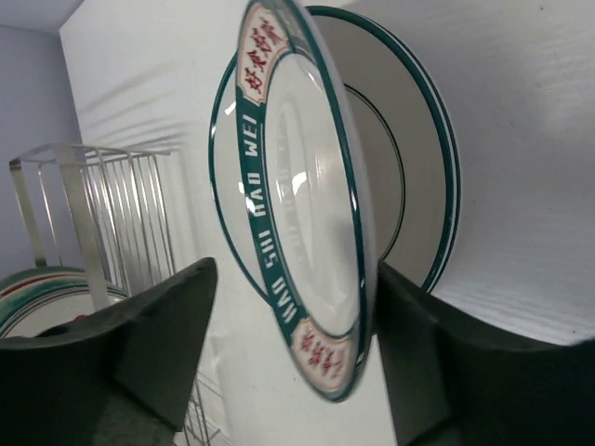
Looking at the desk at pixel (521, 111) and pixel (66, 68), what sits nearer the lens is the desk at pixel (521, 111).
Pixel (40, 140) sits 61.3 centimeters from the camera.
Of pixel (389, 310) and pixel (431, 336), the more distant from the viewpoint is pixel (389, 310).
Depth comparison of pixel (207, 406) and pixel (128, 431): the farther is pixel (207, 406).
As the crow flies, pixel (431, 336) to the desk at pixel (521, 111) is 13.1 centimeters.
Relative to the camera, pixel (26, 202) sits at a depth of 55.2 centimeters.
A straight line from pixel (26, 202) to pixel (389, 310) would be 62.8 centimeters long.
